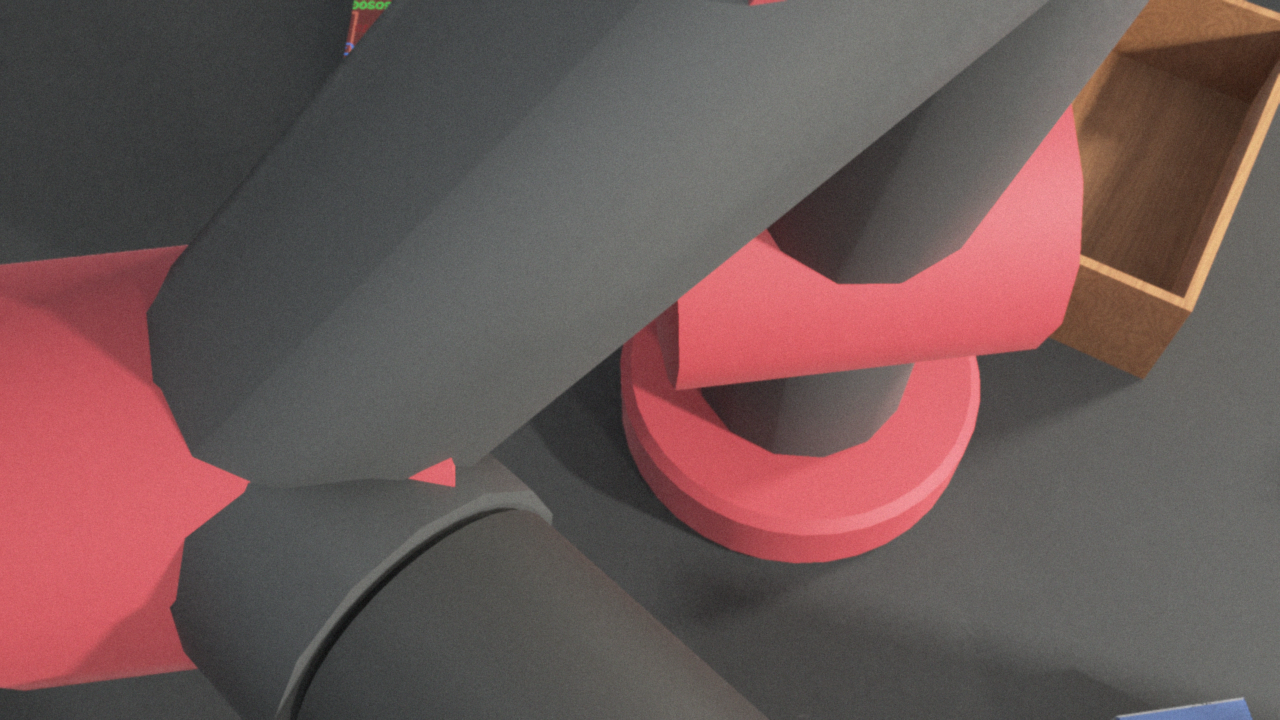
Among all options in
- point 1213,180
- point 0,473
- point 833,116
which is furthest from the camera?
point 1213,180

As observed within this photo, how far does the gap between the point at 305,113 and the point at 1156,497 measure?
369mm

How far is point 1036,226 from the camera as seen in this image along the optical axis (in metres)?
0.339

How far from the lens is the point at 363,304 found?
226 mm

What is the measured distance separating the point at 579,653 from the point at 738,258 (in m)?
0.132

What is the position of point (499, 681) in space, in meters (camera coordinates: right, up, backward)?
(-0.026, -0.060, -0.234)

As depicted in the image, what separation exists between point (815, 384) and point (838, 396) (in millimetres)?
11

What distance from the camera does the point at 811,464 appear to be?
449 mm

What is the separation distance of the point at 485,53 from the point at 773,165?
0.050m

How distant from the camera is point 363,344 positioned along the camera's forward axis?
231mm

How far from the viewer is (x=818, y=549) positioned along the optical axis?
452 mm

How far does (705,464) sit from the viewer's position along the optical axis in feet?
1.473

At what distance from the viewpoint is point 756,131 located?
196 millimetres

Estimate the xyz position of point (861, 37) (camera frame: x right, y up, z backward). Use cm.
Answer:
(3.3, 4.8, -18.5)

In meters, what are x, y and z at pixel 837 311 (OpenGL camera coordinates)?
(0.055, 0.013, -0.346)

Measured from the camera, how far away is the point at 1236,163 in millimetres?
514

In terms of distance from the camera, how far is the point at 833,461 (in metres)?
0.449

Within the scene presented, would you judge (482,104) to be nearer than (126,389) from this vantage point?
Yes

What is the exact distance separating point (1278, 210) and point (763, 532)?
289 millimetres

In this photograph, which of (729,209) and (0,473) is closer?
(729,209)

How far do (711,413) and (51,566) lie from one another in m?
0.251

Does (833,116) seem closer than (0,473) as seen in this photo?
Yes

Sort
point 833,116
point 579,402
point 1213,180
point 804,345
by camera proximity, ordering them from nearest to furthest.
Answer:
point 833,116 → point 804,345 → point 579,402 → point 1213,180
